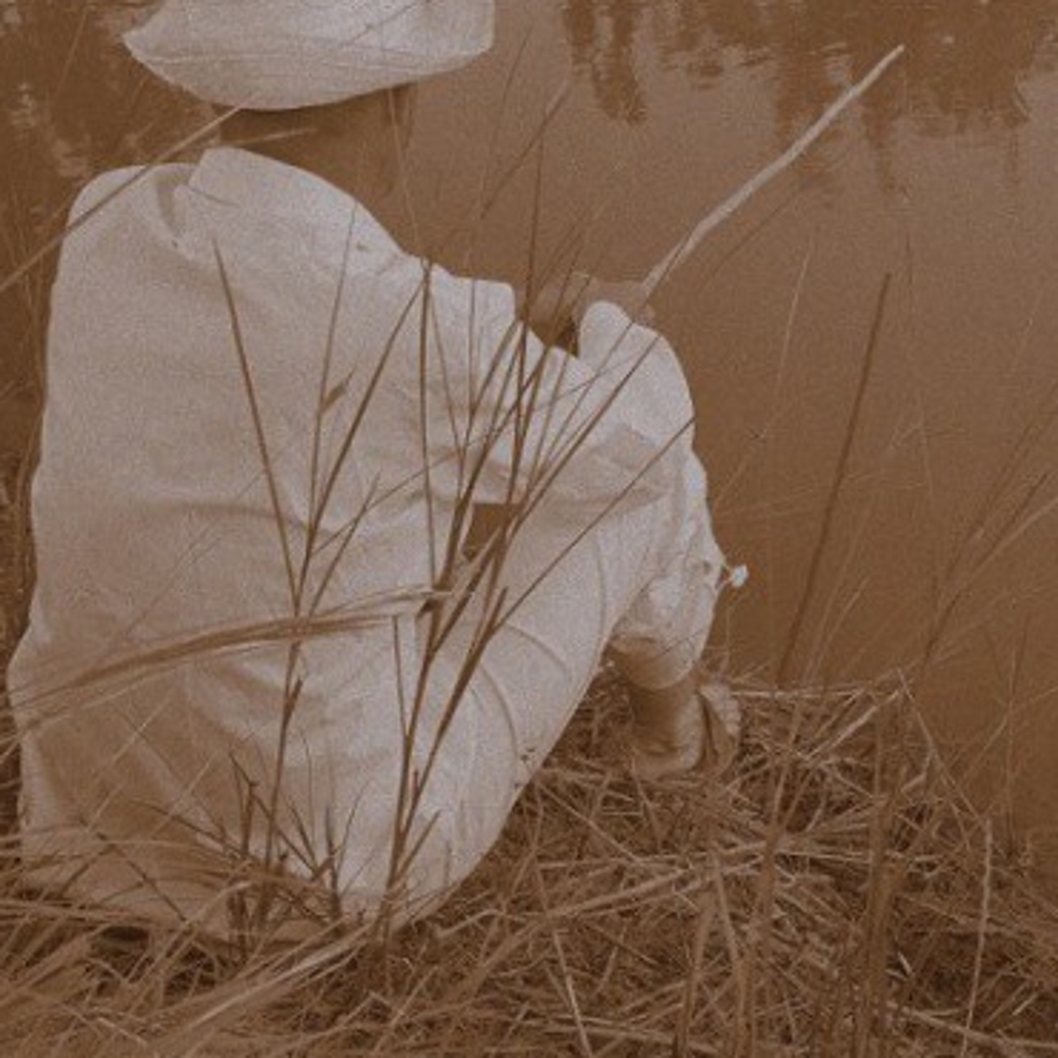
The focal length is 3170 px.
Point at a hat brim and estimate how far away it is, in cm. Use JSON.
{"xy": [333, 52], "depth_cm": 249.1}
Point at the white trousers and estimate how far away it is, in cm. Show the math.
Pixel: (547, 650)
Endpoints: (401, 902), (701, 470)
Size in the image = √((701 - 401)² + (902 - 470)²) = 526 px
Real size ≈ 47.7 cm
Distance from the camera = focal length · real size / size in the image = 3170 · 47.7 / 526 = 287.5 cm
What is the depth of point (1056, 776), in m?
3.364
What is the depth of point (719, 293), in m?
3.908
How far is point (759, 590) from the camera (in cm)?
363.2
